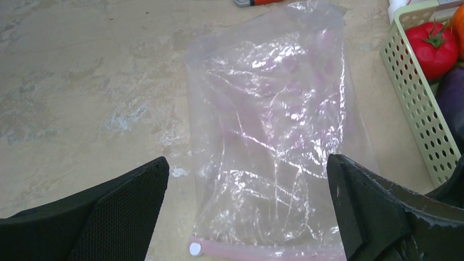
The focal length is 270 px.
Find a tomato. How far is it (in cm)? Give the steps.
Pixel: (431, 38)
Edge pixels: (425, 23), (447, 71)
Size in the image = sqrt((447 - 425)**2 + (71 - 23)**2) = 53 px
Actual size ~ 7.2 cm
Distance = focal length * actual size / size in the image = 270 * 7.2 / 53 = 36.7 cm
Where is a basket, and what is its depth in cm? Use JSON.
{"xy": [414, 91], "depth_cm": 33.9}
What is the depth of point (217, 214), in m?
0.352
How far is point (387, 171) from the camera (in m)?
0.361
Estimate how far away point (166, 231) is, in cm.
34.8
